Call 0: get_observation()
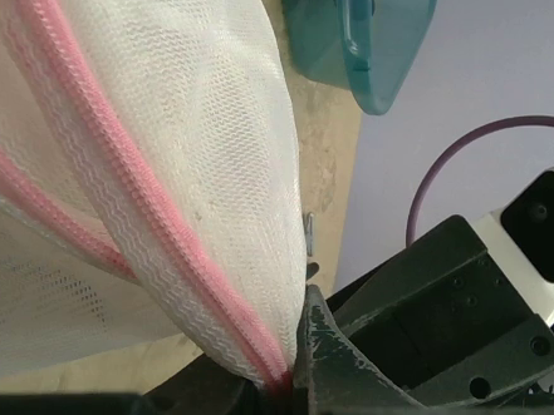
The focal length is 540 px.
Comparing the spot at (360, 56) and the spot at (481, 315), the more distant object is the spot at (360, 56).
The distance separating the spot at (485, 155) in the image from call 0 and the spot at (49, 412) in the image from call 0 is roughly 30.1 inches.
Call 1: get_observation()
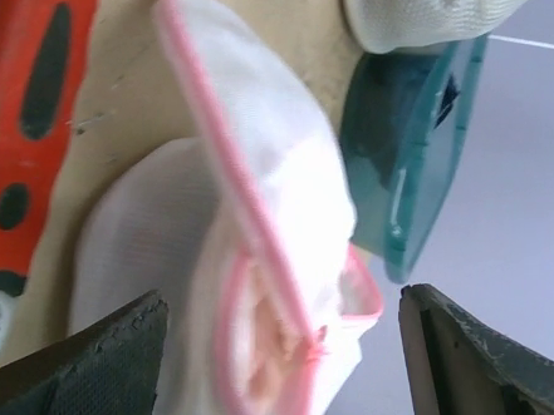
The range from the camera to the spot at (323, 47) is 15.6 inches.
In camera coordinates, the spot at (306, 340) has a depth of 7.4 inches.
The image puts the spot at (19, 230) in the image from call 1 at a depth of 6.6 inches.
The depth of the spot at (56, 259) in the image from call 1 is 8.1 inches.
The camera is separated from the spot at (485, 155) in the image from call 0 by 28.8 inches.
